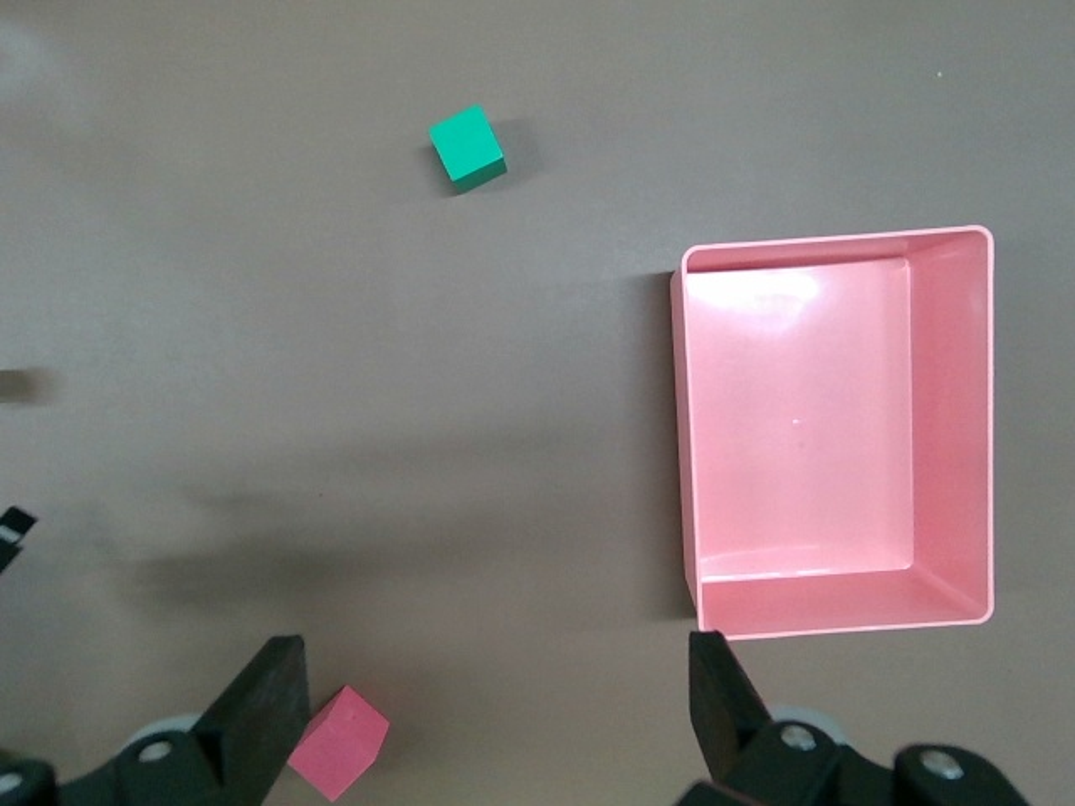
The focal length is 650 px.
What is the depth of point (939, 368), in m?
0.573
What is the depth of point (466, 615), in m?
0.640
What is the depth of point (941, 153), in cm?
58.8
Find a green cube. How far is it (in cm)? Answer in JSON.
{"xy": [464, 141], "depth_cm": 54.8}
